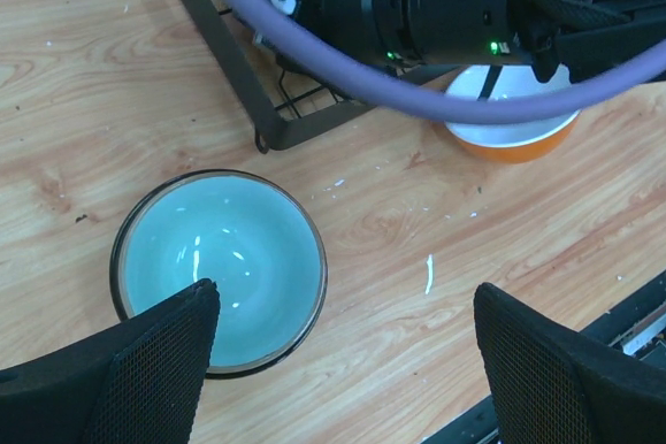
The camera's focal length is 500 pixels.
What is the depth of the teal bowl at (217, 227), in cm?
29.5
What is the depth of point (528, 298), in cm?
44.0
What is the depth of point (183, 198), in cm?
30.3
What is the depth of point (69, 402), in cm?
7.0
